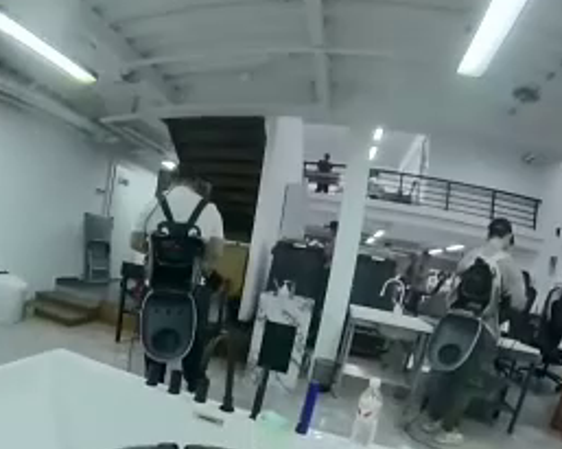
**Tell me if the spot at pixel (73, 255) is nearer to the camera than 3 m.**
nope

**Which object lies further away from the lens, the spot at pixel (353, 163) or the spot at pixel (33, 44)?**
the spot at pixel (353, 163)

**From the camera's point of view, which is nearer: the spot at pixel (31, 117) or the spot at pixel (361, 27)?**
the spot at pixel (361, 27)

